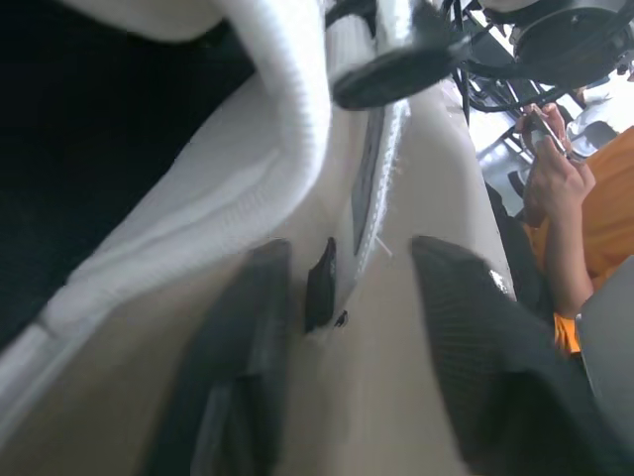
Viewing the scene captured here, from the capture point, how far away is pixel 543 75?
0.264m

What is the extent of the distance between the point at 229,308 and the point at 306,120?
1.34 inches

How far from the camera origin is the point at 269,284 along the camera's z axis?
7.5 centimetres

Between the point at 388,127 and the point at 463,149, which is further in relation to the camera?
the point at 463,149

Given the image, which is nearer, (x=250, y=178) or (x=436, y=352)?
(x=250, y=178)

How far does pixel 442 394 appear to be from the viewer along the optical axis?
84 millimetres

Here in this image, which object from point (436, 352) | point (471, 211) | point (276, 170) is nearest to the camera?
point (276, 170)

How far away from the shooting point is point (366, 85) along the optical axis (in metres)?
0.065

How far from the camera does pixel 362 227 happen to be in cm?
8.7

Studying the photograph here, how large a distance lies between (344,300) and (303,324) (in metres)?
0.012

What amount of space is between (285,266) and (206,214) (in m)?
0.029

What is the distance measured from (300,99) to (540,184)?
883mm

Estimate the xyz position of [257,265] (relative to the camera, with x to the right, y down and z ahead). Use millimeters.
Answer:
(-13, 6, 81)

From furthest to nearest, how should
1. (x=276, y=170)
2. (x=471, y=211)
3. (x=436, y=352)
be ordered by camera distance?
(x=471, y=211)
(x=436, y=352)
(x=276, y=170)

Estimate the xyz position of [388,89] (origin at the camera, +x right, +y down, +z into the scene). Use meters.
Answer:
(0.012, -0.025, 0.065)

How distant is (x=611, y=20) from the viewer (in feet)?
0.735

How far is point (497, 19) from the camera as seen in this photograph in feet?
0.799

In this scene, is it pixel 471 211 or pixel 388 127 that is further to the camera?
pixel 471 211

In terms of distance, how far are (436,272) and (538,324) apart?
2.3 cm

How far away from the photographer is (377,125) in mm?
75

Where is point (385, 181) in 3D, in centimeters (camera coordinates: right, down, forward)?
(1.4, -1.1, 8.2)

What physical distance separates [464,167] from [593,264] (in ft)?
2.655

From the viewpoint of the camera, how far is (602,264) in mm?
831
